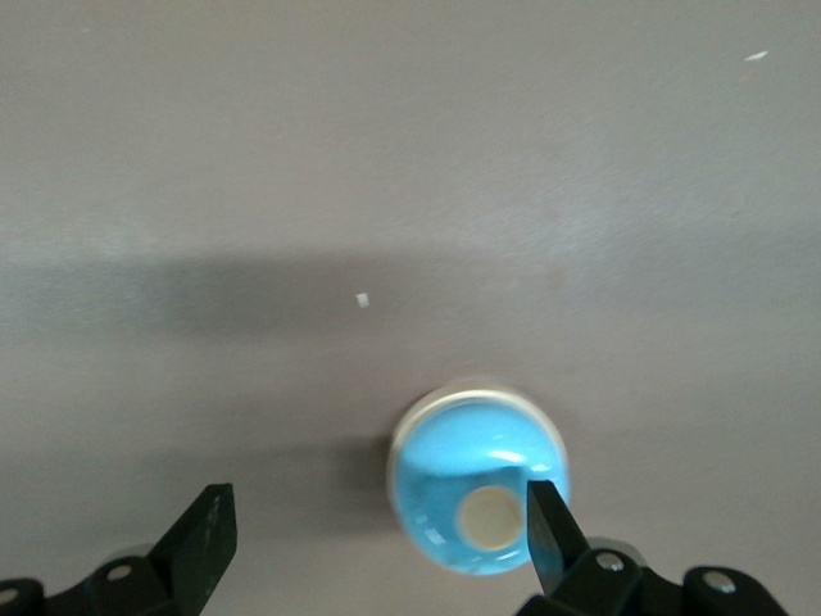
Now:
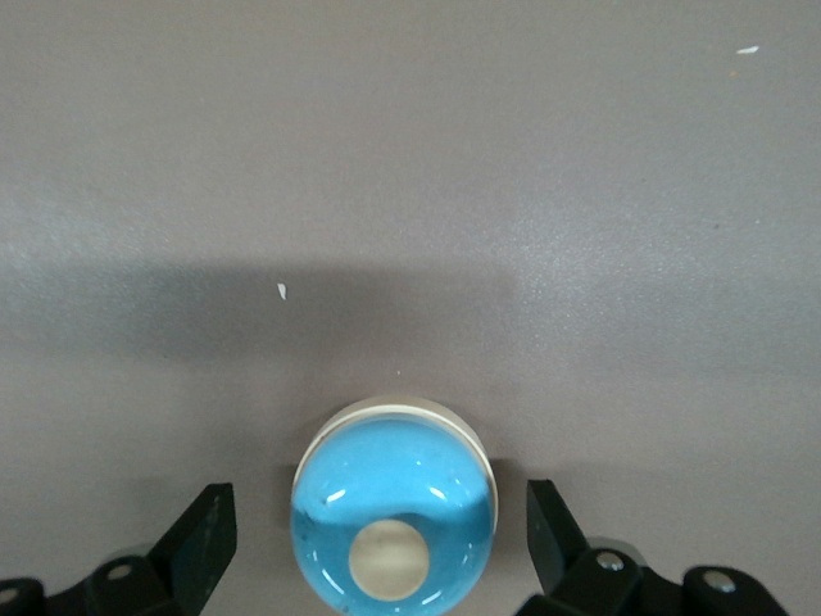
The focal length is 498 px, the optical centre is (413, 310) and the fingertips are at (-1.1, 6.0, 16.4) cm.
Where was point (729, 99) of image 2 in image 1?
[740, 101]
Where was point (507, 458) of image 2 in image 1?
[570, 426]
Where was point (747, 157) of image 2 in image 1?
[759, 149]
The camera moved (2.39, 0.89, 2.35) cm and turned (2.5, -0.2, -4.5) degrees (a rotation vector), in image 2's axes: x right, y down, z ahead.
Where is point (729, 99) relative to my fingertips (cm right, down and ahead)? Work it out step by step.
Match in image 1: (740, 101)
Lens distortion: small
With the camera's turn undone = (740, 101) rotated by (-2.5, 0.2, 4.5) degrees = (752, 151)
Disparity in y = 151 - 99 = 52 px
Pixels from centre = 151 - 310 = -159 px
Depth = (focal length × move down - pixels from centre × move ahead) / disparity = (498 × 0.89 - (-159) × 2.35) / 52 = (443.22 - (-373.65)) / 52 = 816.87 / 52 = 15.7 cm
Right of the camera = (x - centre x) × depth / focal length = (729 - 413) × 15.7 / 498 = 10.0 cm
Down from the camera = (y - centre y) × depth / focal length = (99 - 310) × 15.7 / 498 = -6.7 cm
Offset = (right, down, depth) - fingertips = (10.0, -6.7, 15.7) - (-1.1, 6.0, 16.4) = (11.1, -12.7, -0.7) cm
Would the fingertips close on that exact spot? no
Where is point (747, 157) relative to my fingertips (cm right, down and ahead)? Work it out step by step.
Match in image 1: (759, 149)
Lens distortion: small
With the camera's turn undone = (759, 149) rotated by (-2.5, 0.2, 4.5) degrees = (768, 200)
Disparity in y = 200 - 157 = 43 px
Pixels from centre = 200 - 310 = -110 px
Depth = (focal length × move down - pixels from centre × move ahead) / disparity = (498 × 0.89 - (-110) × 2.35) / 43 = (443.22 - (-258.5)) / 43 = 701.72 / 43 = 16.3 cm
Right of the camera ≈ 11.1 cm
Down from the camera ≈ -5.1 cm
Offset = (right, down, depth) - fingertips = (11.1, -5.1, 16.3) - (-1.1, 6.0, 16.4) = (12.2, -11.1, -0.1) cm
Would the fingertips close on that exact spot? no
